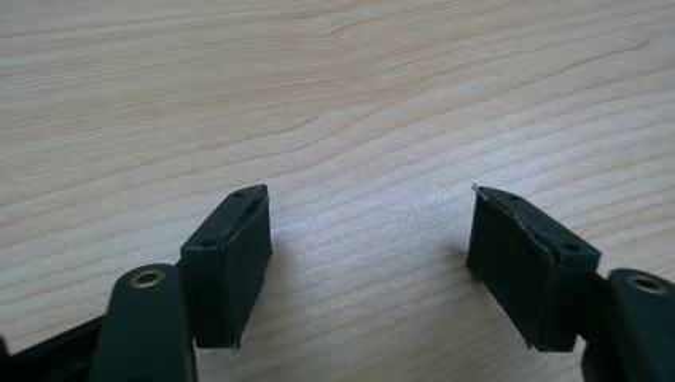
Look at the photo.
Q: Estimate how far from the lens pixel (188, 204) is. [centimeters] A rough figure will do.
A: About 12 cm from the camera.
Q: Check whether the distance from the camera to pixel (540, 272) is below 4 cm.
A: no
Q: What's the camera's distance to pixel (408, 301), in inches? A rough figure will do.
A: Roughly 4 in from the viewpoint.
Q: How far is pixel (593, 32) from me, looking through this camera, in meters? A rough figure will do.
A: It's roughly 0.16 m from the lens.
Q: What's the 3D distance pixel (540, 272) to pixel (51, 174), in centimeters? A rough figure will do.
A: Somewhere around 15 cm.
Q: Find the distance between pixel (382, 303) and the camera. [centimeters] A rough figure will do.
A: Roughly 10 cm.
